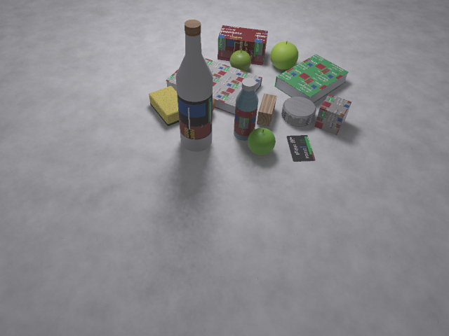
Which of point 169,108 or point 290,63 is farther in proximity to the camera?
point 290,63

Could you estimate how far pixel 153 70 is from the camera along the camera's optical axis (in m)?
1.095

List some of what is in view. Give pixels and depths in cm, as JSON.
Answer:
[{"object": "card", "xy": [300, 148], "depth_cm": 90.6}, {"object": "can", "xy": [298, 111], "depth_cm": 94.3}]

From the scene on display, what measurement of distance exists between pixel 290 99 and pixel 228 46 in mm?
271

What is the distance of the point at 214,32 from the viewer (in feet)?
4.077

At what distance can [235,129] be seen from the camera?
910mm

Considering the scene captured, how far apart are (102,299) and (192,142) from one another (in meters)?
0.384

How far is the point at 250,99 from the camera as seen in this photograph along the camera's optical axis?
83.1 cm

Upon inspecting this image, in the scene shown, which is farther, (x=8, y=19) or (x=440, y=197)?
(x=8, y=19)

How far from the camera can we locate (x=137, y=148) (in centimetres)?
89.1

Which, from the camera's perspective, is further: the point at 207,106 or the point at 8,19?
the point at 8,19

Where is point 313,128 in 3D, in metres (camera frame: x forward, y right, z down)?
(0.956, 0.227, -0.101)

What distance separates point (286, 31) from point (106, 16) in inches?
24.13

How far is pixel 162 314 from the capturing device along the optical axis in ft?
2.101

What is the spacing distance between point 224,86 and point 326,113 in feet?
0.923

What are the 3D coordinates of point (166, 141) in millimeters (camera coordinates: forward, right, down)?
(910, -140, -65)

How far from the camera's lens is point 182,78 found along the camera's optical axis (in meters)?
0.749

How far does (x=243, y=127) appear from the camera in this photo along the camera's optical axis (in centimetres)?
88.6
